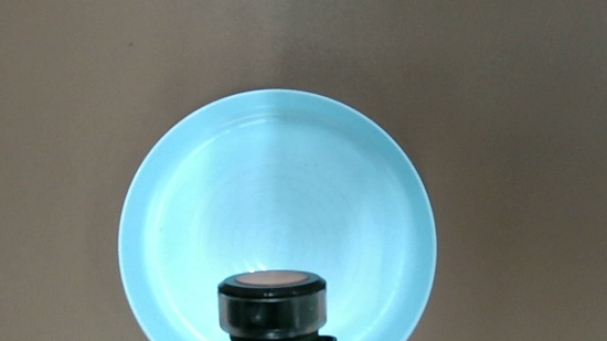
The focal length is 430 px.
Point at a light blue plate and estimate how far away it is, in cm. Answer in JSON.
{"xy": [273, 179], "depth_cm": 25.9}
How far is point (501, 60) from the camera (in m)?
0.260
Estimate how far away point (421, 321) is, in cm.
27.4
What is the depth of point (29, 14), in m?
0.254
